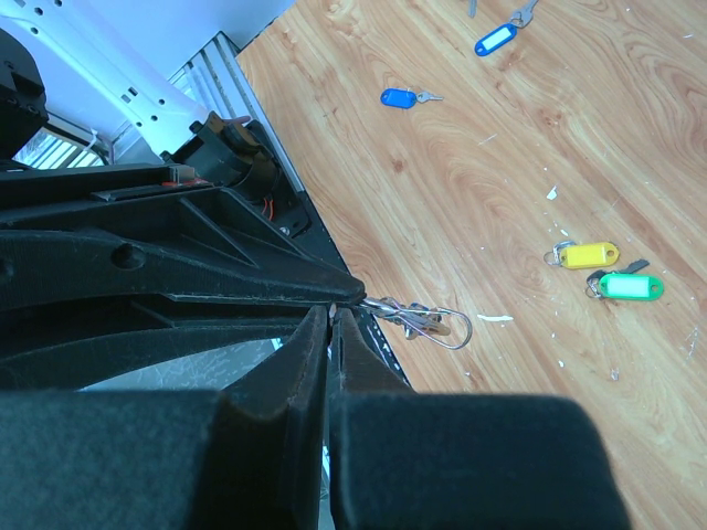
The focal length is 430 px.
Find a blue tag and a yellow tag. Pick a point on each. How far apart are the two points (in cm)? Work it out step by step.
Blue tag: at (399, 98), depth ≈ 52.8 cm
Yellow tag: at (598, 254), depth ≈ 39.7 cm
Difference in the image plane ≈ 25.8 cm
Depth difference = 52.8 - 39.7 = 13.1 cm
Total distance = √(difference in the image plane² + depth difference²) = √(25.8² + 13.1²) = 28.9 cm
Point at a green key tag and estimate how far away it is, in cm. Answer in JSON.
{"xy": [614, 286], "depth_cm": 38.3}
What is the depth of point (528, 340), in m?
0.412
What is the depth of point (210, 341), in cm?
15.2
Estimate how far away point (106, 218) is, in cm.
14.2
